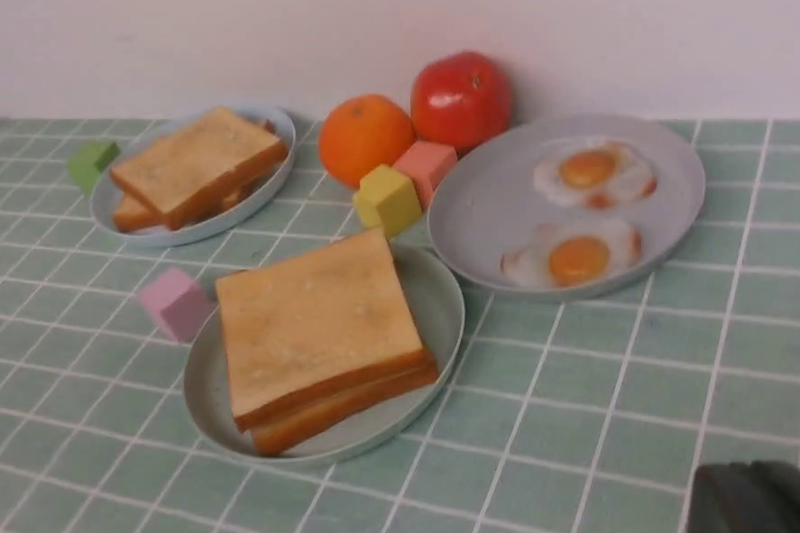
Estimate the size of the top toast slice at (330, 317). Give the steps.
Actual size ≈ 11.3 cm
Opposite edges: (226, 356), (402, 291)
Size in the image = √((402 - 226)² + (356 - 291)²) = 188 px
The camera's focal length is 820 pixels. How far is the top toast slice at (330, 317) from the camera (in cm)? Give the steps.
Distance = focal length · actual size / size in the image = 820 · 11.3 / 188 = 49.3 cm
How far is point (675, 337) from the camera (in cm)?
47.9
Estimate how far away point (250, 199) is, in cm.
66.4
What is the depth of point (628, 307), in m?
0.505
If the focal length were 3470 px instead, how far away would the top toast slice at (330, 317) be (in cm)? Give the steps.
Distance = focal length · actual size / size in the image = 3470 · 11.3 / 188 = 208.6 cm
